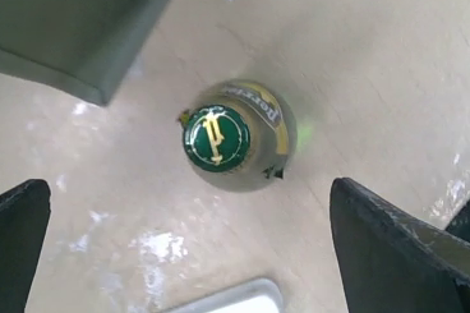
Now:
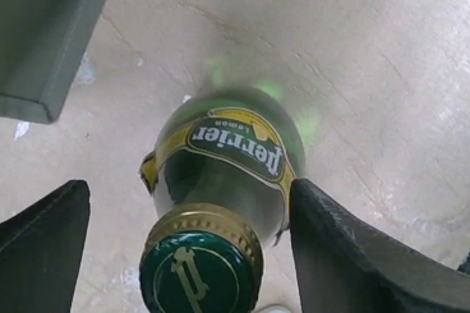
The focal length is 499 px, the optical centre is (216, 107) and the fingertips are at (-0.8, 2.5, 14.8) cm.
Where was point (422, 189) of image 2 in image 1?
[391, 190]
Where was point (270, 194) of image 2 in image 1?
[267, 131]
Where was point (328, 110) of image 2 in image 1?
[322, 119]
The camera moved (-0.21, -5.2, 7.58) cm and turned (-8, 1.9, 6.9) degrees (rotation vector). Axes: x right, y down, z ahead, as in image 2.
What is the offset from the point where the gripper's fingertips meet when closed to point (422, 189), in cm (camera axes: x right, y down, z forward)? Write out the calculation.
Match in image 1: (391, 190)
Lens distortion: small
With the camera's turn undone = (391, 190) rotated by (8, -1.9, -6.9) degrees = (375, 99)
Shift in y = 99 − 189 = -90 px
Pixels from centre = 99 − 107 = -8 px
Depth = (focal length × move down − pixels from centre × move ahead) / shift = (499 × (-5.2) − (-8) × 7.58) / (-90) = (-2594.8 − (-60.64)) / (-90) = -2534.16 / (-90) = 28.2 cm
Right of the camera = (x − centre x) × depth / focal length = (422 − 216) × 28.2 / 499 = 11.6 cm
Down from the camera = (y − centre y) × depth / focal length = (189 − 107) × 28.2 / 499 = 4.6 cm
From the fingertips = (right, down, depth) − fingertips = (11.6, 4.6, 28.2) − (-0.8, 2.5, 14.8) = (12.4, 2.1, 13.4) cm
Would closing now pinch that exact spot? no
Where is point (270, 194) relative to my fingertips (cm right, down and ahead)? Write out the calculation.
Match in image 1: (267, 131)
Lens distortion: small
With the camera's turn undone = (267, 131) rotated by (8, -1.9, -6.9) degrees = (249, 56)
Shift in y = 56 − 194 = -138 px
Pixels from centre = 56 − 107 = -51 px
Depth = (focal length × move down − pixels from centre × move ahead) / shift = (499 × (-5.2) − (-51) × 7.58) / (-138) = (-2594.8 − (-386.58)) / (-138) = -2208.22 / (-138) = 16.0 cm
Right of the camera = (x − centre x) × depth / focal length = (270 − 216) × 16.0 / 499 = 1.7 cm
Down from the camera = (y − centre y) × depth / focal length = (194 − 107) × 16.0 / 499 = 2.8 cm
From the fingertips = (right, down, depth) − fingertips = (1.7, 2.8, 16.0) − (-0.8, 2.5, 14.8) = (2.5, 0.3, 1.2) cm
Would closing now pinch that exact spot? maybe
